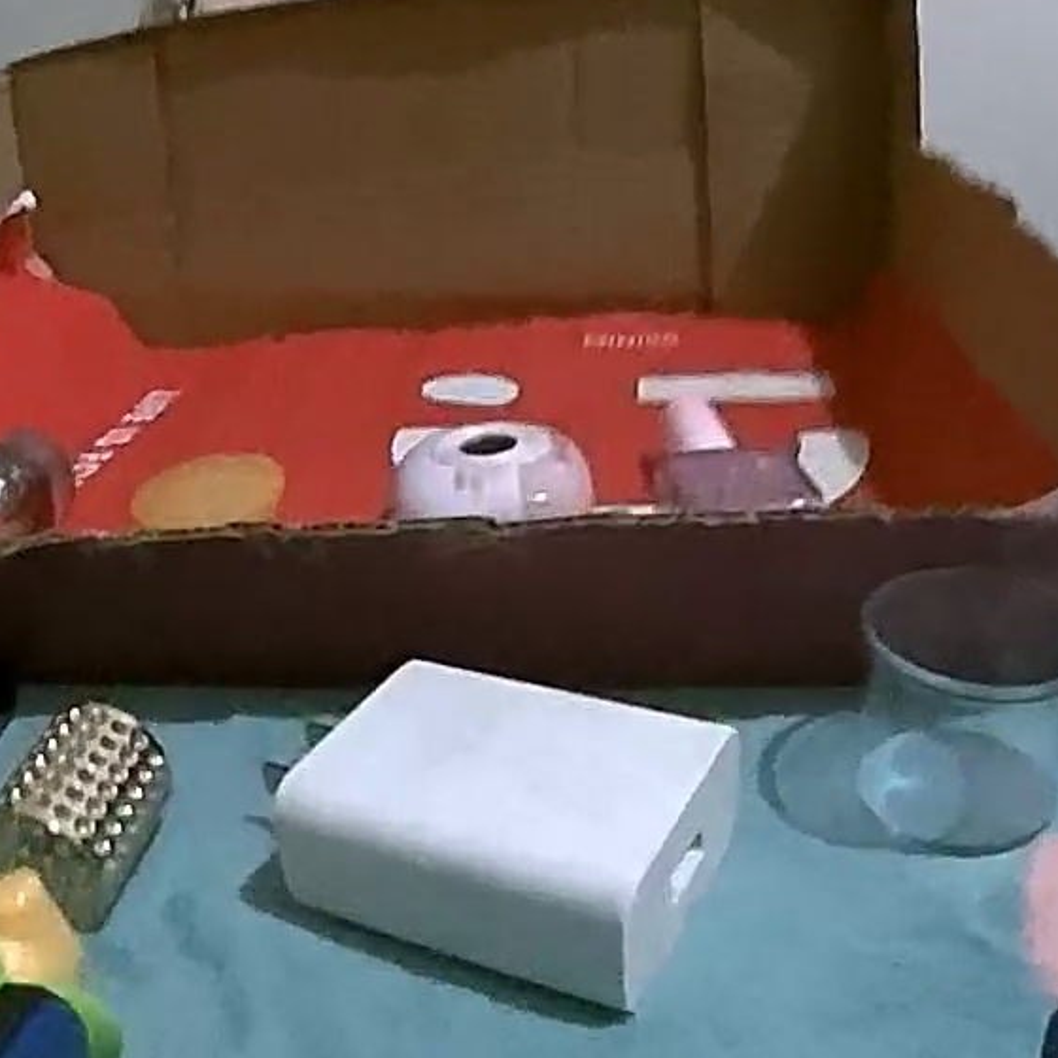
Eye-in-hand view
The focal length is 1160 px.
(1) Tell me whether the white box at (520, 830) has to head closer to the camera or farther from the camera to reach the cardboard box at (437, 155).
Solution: farther
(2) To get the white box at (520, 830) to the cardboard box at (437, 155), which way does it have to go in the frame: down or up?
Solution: up
